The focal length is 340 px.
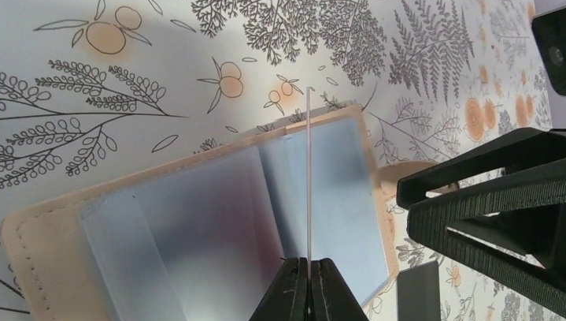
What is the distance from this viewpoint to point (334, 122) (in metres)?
0.177

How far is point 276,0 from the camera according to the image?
0.161 metres

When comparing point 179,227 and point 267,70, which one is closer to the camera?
point 179,227

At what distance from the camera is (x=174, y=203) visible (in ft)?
0.399

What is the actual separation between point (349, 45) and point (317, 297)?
0.521 ft

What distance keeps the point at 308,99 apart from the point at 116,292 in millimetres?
114

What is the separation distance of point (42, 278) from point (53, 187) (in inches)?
0.99

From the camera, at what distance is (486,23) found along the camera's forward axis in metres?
0.341

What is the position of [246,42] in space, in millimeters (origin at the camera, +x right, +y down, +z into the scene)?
(-16, -52, 149)

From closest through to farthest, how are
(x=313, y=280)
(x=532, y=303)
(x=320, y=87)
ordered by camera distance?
(x=313, y=280) → (x=320, y=87) → (x=532, y=303)

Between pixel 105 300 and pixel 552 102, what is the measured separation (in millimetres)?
671

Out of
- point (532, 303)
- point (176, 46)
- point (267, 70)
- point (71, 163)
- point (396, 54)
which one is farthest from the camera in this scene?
point (532, 303)

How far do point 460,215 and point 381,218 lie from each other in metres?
0.067

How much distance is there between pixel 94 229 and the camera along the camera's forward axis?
0.349 feet

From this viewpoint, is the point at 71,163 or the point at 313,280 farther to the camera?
the point at 71,163

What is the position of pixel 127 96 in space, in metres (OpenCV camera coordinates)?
(-0.052, -0.021, 0.117)

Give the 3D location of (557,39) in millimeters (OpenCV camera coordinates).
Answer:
(128, -56, 148)

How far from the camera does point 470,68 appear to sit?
303 mm

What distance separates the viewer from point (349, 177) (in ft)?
0.592

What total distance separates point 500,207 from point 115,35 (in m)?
0.152

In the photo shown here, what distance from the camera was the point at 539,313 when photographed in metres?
0.382

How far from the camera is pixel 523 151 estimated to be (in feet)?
0.527

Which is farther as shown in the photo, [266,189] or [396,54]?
[396,54]
